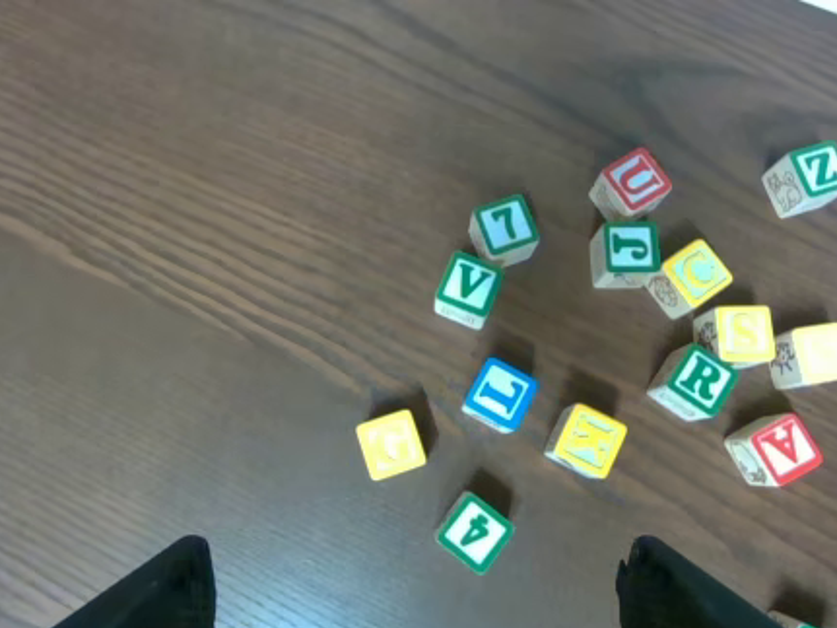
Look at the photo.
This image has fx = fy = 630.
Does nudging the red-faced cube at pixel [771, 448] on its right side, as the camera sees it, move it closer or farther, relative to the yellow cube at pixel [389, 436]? closer
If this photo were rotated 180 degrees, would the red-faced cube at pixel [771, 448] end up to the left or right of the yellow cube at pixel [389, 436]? left
